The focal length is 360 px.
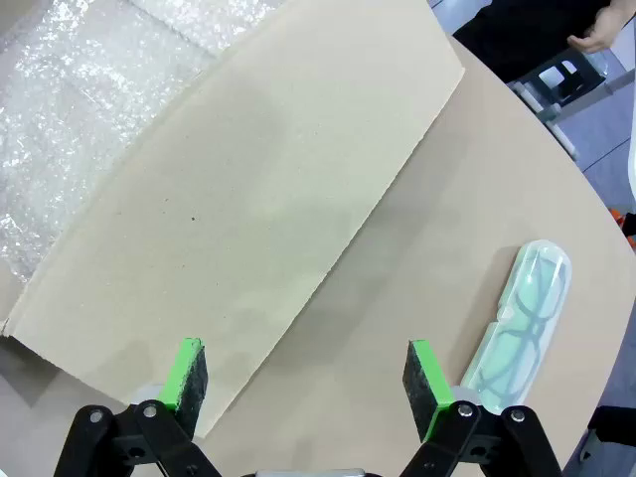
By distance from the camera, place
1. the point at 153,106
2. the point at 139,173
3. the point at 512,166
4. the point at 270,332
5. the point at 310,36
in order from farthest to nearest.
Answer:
the point at 512,166, the point at 153,106, the point at 270,332, the point at 310,36, the point at 139,173

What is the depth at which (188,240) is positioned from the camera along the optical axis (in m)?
0.16

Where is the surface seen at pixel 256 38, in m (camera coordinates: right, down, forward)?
(-0.031, -0.104, 0.159)

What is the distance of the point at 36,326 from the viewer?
0.13m

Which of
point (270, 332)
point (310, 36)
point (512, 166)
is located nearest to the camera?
point (310, 36)

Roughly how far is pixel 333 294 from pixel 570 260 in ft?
0.82

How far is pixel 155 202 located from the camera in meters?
0.15

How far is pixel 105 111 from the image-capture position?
223 mm

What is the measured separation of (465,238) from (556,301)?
0.12 meters

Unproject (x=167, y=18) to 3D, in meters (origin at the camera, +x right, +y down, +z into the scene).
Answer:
(-0.117, -0.175, 0.222)

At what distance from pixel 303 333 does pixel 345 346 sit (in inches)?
1.25

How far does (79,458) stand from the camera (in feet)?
0.21

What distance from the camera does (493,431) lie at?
85mm

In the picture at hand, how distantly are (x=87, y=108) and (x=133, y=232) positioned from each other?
15.2cm

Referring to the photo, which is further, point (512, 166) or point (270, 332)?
point (512, 166)

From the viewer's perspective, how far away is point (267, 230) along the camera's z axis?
0.19 m

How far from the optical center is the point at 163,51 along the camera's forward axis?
0.773 ft

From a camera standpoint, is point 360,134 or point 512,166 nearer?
point 360,134

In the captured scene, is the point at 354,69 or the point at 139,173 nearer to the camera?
the point at 139,173

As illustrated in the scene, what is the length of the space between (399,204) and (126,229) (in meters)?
0.19

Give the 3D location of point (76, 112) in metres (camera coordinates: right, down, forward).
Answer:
(-0.185, -0.101, 0.217)

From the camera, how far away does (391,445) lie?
0.25 metres

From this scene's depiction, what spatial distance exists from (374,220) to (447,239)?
0.210ft
